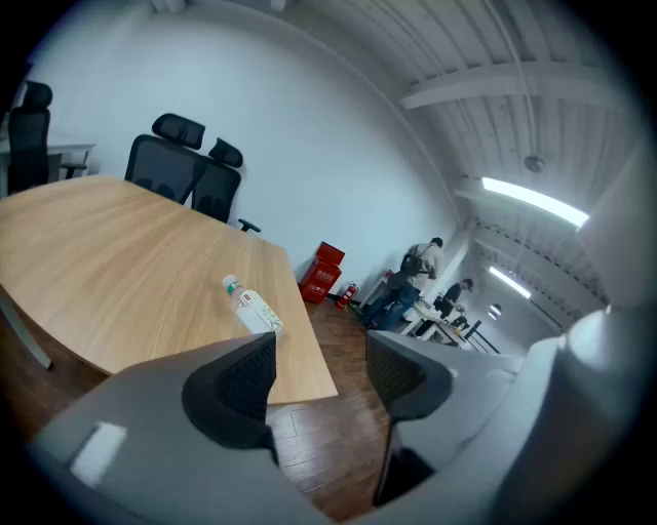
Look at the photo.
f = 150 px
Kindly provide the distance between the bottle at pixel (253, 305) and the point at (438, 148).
Estimated: 2442 millimetres.
